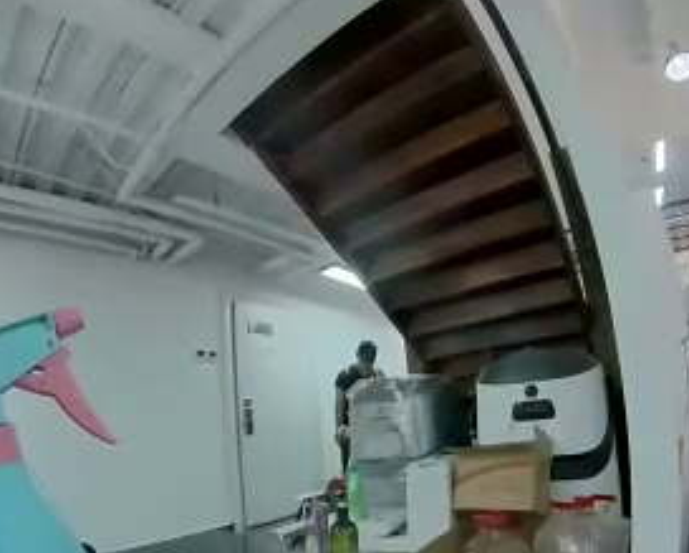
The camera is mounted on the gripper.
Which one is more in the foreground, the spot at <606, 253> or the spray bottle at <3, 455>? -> The spray bottle at <3, 455>.
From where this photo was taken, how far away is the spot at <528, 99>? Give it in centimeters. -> ~205.6 centimeters.
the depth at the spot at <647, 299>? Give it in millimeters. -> ~635 millimeters.
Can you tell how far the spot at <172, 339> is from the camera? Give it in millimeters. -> ~2787 millimeters.
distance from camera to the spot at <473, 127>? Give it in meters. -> ~1.788 meters.
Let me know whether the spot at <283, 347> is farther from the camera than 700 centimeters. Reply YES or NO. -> NO.
